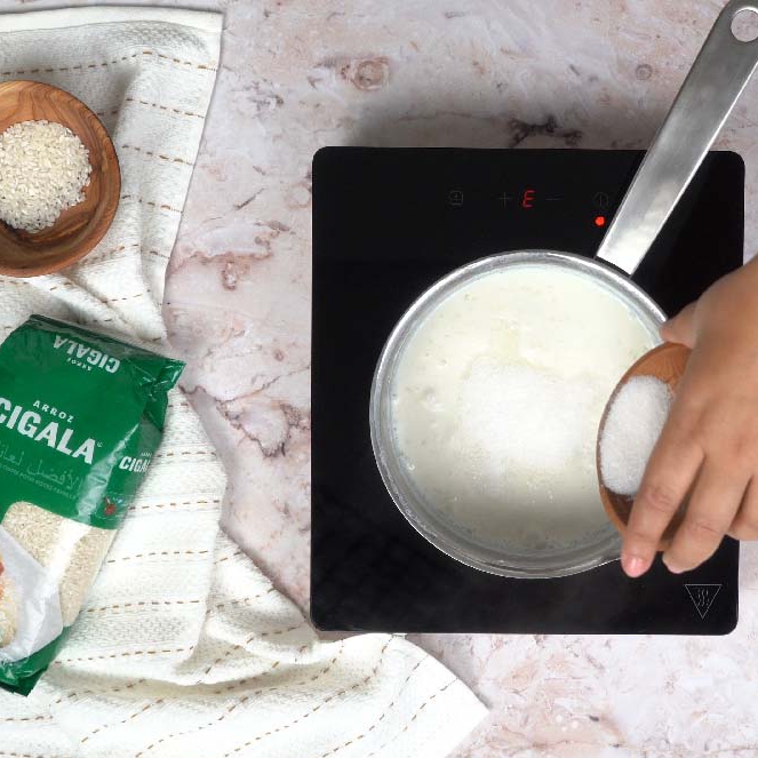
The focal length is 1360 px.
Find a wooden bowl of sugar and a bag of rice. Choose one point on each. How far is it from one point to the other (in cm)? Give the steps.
Wooden bowl of sugar: at (638, 431), depth ≈ 69.3 cm
Bag of rice: at (31, 500), depth ≈ 81.7 cm
Offset in the image plane ≈ 35.9 cm
Depth offset = 81.7 − 69.3 = 12.4 cm
Straight-line distance = √(offset in the image plane² + depth offset²) = √(35.9² + 12.4²) = 38.0 cm
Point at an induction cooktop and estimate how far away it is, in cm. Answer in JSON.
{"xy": [380, 284], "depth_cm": 83.6}
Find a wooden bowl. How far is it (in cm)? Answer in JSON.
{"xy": [654, 368], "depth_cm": 69.6}
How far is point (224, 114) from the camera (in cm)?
89.7
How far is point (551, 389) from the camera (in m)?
0.768
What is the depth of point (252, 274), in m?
0.894
